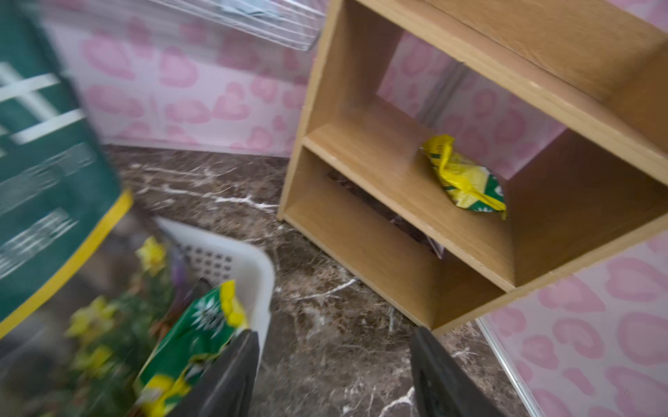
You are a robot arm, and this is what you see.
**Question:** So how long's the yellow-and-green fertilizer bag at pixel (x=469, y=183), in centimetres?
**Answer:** 11.5 cm.

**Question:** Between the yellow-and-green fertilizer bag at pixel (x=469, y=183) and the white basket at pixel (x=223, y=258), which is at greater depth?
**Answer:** The yellow-and-green fertilizer bag.

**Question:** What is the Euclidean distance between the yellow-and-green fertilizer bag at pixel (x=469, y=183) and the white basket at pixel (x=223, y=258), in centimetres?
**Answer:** 31.5 cm.

